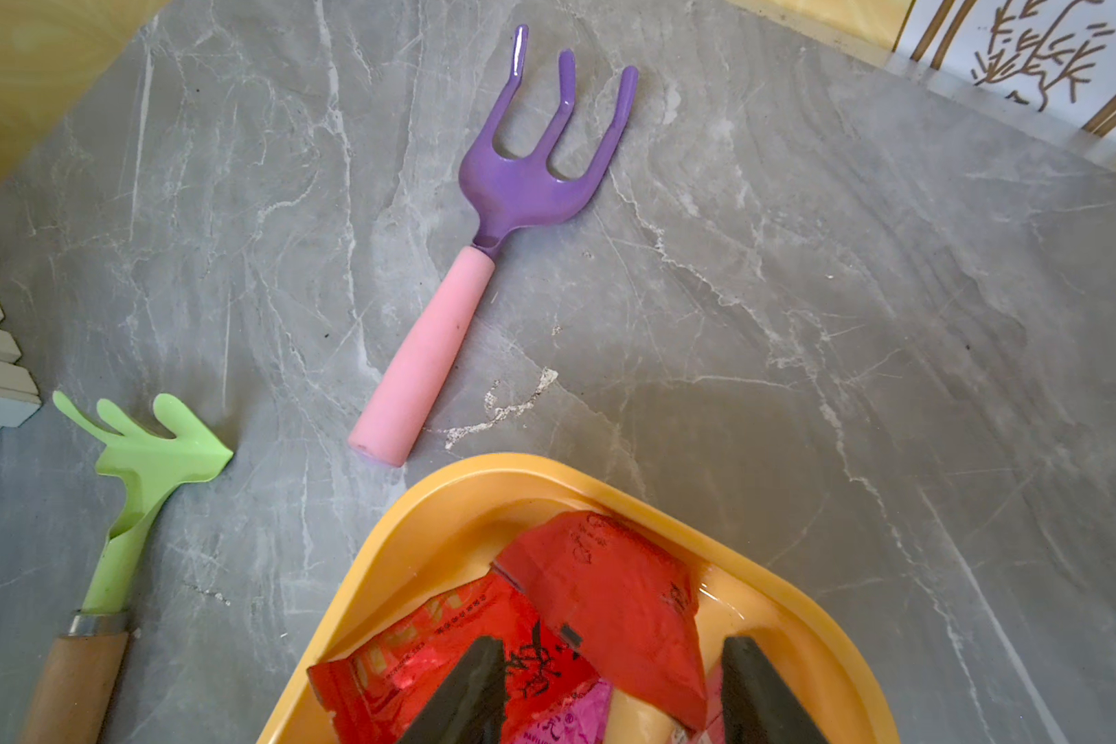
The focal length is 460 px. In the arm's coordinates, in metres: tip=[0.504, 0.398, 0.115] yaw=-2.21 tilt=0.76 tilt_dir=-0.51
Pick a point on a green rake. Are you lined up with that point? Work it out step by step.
Green rake: at (139, 475)
Going straight down, the gripper lands at: (634, 603)
Gap right in the image ~ -0.242 m
Gap up in the image ~ 0.051 m
Image right, in the arm's axes = (cos(yaw), sin(yaw)) = (cos(-2.21), sin(-2.21)) = (-0.597, -0.803)
Image up, in the arm's axes = (-sin(yaw), cos(yaw)) = (0.803, -0.597)
Move = gap right * image right + gap up * image up = -0.242 * (-0.597, -0.803) + 0.051 * (0.803, -0.597) = (0.185, 0.164) m
New position = tip + move = (0.504, 0.398) + (0.185, 0.164) = (0.689, 0.562) m
Length of the move = sqrt(0.185**2 + 0.164**2) = 0.247 m
Lined up (within 0.02 m)? 0.247 >= 0.02, so no
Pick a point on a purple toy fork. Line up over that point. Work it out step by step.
Purple toy fork: at (501, 211)
Going straight down, the gripper lands at: (634, 603)
Gap right in the image ~ -0.063 m
Gap up in the image ~ 0.170 m
Image right, in the arm's axes = (cos(yaw), sin(yaw)) = (cos(-2.21), sin(-2.21)) = (-0.597, -0.803)
Image up, in the arm's axes = (-sin(yaw), cos(yaw)) = (0.803, -0.597)
Move = gap right * image right + gap up * image up = -0.063 * (-0.597, -0.803) + 0.170 * (0.803, -0.597) = (0.174, -0.051) m
New position = tip + move = (0.504, 0.398) + (0.174, -0.051) = (0.678, 0.347) m
Length of the move = sqrt(0.174**2 + (-0.051)**2) = 0.181 m
Lined up already (within 0.02 m)? 0.181 >= 0.02, so no
